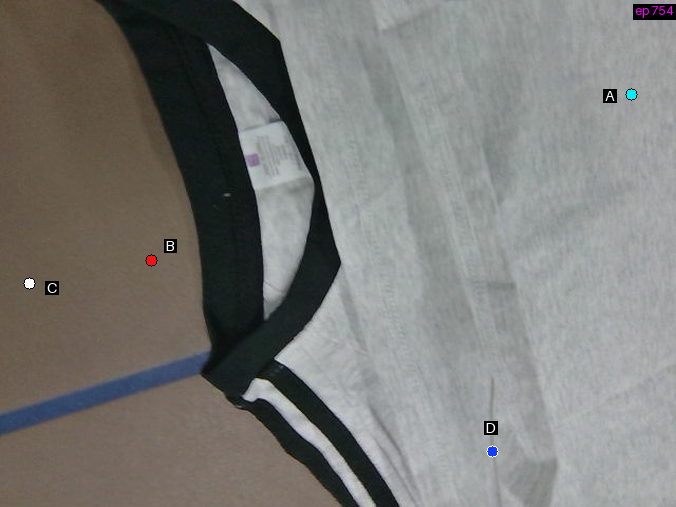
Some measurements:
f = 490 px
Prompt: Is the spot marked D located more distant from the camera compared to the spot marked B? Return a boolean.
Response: True

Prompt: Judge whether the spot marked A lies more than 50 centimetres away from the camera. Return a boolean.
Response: False

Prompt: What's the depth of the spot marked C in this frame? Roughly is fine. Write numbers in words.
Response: Twenty-one centimetres

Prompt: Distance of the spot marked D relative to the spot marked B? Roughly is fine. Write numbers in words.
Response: Twenty-one centimetres

